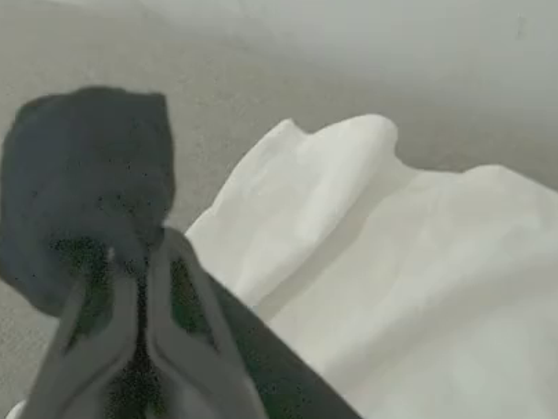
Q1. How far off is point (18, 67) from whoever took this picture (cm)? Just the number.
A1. 54.6

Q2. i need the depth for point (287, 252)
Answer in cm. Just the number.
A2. 35.0

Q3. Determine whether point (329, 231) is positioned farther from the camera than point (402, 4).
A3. no

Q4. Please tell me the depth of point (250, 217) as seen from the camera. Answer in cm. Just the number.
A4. 36.8

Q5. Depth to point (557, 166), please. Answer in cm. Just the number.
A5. 42.4

